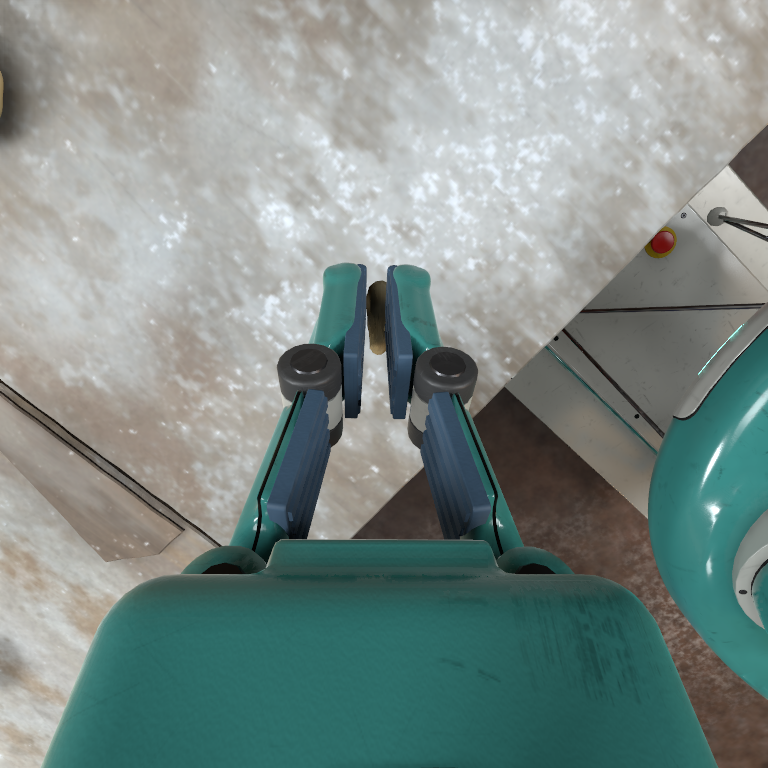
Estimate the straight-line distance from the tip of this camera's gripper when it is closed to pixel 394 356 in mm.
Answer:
29

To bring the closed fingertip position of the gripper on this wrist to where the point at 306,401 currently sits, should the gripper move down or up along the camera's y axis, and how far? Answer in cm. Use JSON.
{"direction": "down", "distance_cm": 2.3}

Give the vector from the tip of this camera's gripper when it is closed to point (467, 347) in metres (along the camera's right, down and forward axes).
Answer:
(0.048, -0.001, 0.104)

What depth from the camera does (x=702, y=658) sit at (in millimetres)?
1154

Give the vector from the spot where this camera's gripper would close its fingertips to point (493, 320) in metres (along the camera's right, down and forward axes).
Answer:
(0.061, -0.015, 0.099)

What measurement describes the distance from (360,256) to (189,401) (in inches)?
5.18

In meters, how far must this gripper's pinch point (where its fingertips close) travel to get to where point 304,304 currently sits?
0.11

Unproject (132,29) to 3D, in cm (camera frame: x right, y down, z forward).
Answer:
(-11.9, -16.8, 20.7)

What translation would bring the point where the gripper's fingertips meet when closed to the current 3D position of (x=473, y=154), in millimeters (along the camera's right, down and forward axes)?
(46, -93, 78)

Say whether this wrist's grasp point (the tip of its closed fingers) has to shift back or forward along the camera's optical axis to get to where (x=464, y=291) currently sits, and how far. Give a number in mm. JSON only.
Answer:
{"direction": "forward", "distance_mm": 96}

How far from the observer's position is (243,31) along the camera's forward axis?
0.670 ft

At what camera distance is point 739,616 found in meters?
0.38

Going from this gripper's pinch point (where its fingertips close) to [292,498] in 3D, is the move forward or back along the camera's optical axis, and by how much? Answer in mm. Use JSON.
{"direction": "back", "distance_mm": 56}

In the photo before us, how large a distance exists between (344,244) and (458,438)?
0.17 metres

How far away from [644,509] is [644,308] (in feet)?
1.61

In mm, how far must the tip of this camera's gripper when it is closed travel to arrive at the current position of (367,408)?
122

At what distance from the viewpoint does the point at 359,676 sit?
4.7 centimetres

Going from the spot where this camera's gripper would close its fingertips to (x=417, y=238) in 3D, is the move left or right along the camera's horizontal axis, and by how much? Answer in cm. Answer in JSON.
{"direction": "right", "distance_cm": 2.0}

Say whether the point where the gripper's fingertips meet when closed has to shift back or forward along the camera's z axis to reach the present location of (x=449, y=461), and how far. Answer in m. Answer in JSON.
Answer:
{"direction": "back", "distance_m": 0.048}

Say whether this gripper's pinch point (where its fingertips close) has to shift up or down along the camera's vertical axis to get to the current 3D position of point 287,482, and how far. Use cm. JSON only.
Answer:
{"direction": "down", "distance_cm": 3.7}
